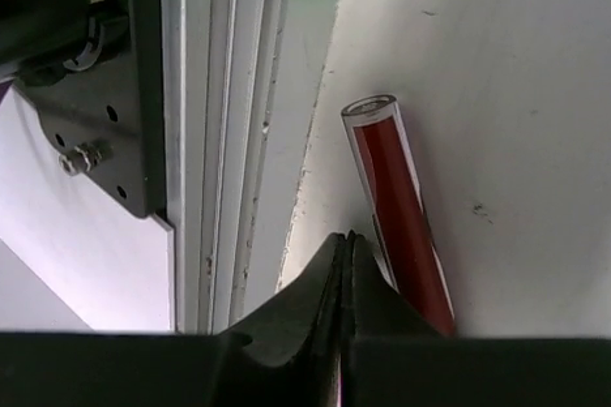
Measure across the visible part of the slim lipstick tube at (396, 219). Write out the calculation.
Actual size ≈ 1.2 cm
Endpoints: (375, 225), (424, 212)
Size in the image = √((424 − 375)² + (225 − 212)²) = 51 px
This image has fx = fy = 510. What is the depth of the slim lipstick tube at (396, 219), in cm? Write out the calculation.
Distance from the camera = focal length × actual size / size in the image = 510 × 1.2 / 51 = 12.0 cm
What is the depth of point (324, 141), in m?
0.134
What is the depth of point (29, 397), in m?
0.031
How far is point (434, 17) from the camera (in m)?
0.100
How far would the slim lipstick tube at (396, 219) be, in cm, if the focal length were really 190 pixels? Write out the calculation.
Distance from the camera = focal length × actual size / size in the image = 190 × 1.2 / 51 = 4.5 cm
